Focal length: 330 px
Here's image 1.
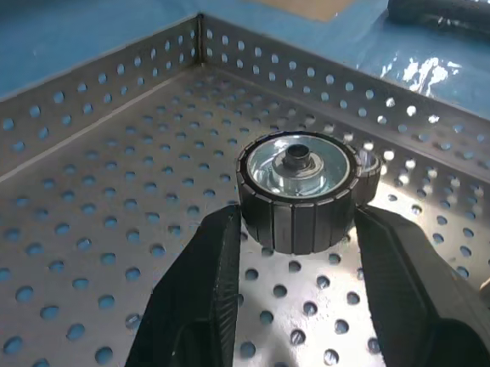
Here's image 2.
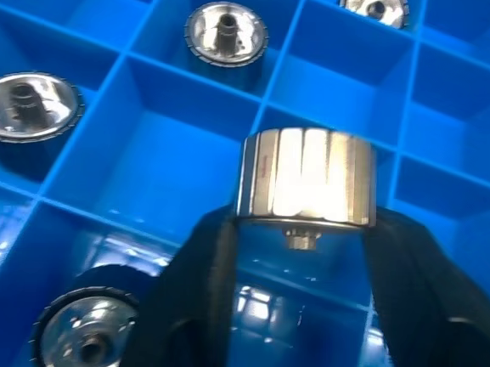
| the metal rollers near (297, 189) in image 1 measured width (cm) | 3.5 |
